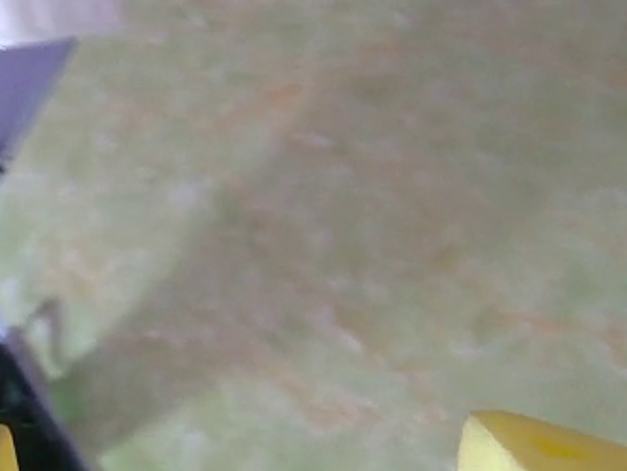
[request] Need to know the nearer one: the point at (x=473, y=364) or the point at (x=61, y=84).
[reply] point at (x=473, y=364)
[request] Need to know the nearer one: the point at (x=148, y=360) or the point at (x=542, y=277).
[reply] point at (x=542, y=277)
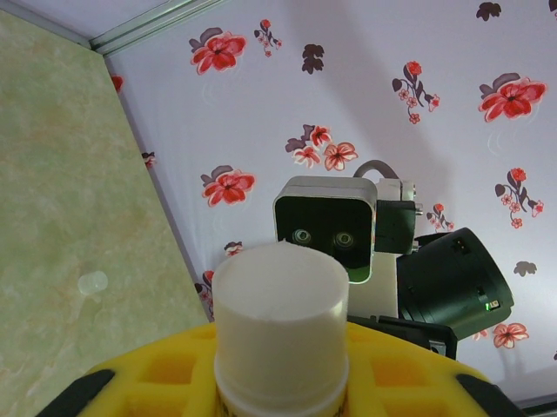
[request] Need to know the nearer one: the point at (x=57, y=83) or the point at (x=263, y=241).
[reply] point at (x=57, y=83)
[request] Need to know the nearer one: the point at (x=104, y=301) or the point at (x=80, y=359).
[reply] point at (x=80, y=359)
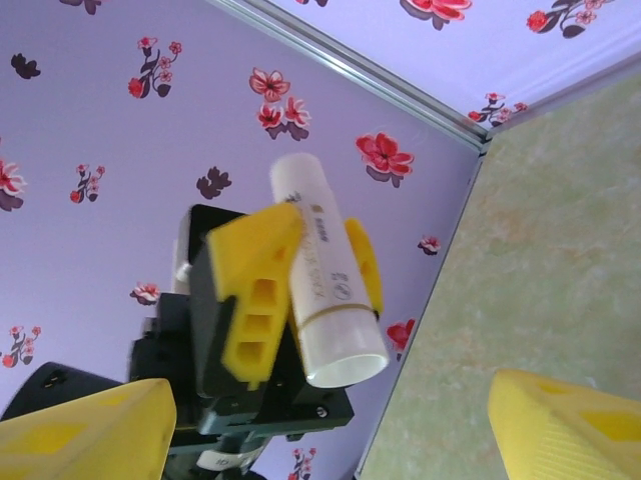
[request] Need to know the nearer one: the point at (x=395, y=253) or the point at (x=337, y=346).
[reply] point at (x=337, y=346)
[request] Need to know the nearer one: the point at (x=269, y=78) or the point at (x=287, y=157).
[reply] point at (x=287, y=157)
